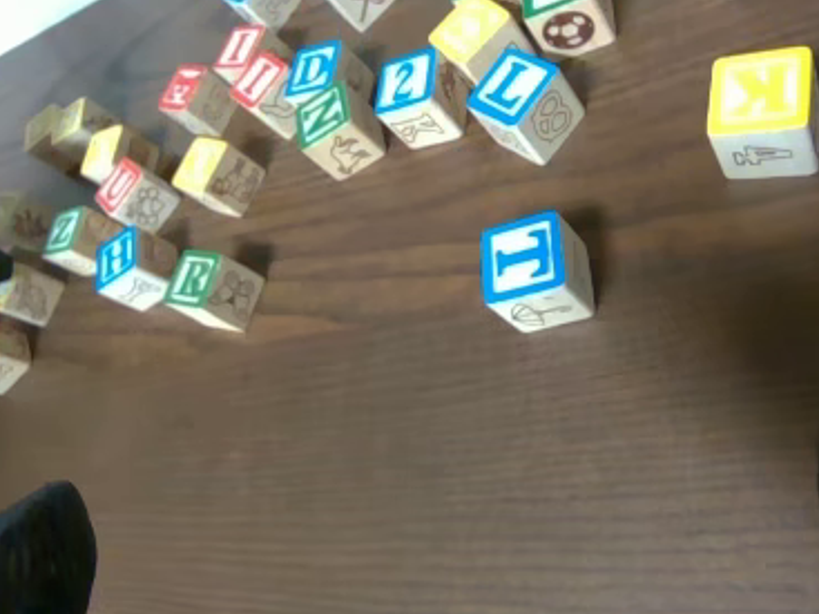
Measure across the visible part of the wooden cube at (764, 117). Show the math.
Real size ≈ 4.1 cm
Opposite edges: (764, 52), (764, 177)
Size in the image = 177 - 52 = 125 px
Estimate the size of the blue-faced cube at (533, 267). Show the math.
Real size ≈ 3.9 cm
Opposite edges: (521, 220), (548, 326)
Size in the image = √((548 - 521)² + (326 - 220)²) = 109 px
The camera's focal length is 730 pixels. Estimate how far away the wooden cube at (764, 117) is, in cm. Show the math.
Distance from the camera = focal length · real size / size in the image = 730 · 4.1 / 125 = 23.9 cm
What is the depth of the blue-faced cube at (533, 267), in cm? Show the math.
Distance from the camera = focal length · real size / size in the image = 730 · 3.9 / 109 = 26.1 cm
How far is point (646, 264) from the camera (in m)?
0.259
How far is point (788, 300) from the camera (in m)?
0.228
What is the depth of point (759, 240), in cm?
24.1
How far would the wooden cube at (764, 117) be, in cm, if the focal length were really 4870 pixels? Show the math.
Distance from the camera = focal length · real size / size in the image = 4870 · 4.1 / 125 = 159.7 cm
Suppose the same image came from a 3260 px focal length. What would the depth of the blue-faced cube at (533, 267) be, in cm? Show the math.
Distance from the camera = focal length · real size / size in the image = 3260 · 3.9 / 109 = 116.6 cm
